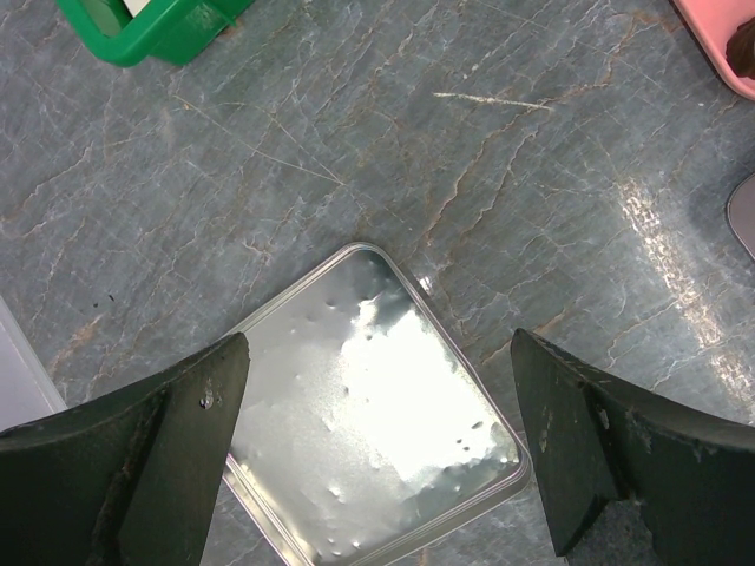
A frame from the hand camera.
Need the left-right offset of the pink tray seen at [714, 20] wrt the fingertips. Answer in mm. Approximately 171 millimetres right.
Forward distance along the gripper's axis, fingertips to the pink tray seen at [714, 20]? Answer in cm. 17.2 centimetres in the pointing direction.
